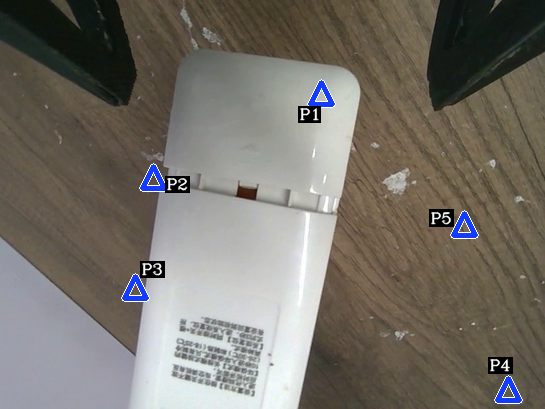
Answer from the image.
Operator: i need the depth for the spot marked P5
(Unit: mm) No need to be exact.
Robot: 238 mm
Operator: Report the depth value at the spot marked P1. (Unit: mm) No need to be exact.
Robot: 90 mm
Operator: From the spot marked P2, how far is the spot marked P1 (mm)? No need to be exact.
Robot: 238 mm
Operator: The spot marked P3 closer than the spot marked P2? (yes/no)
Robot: no
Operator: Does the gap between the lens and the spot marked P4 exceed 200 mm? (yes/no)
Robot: yes
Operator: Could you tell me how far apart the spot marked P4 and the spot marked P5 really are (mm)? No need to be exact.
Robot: 195 mm
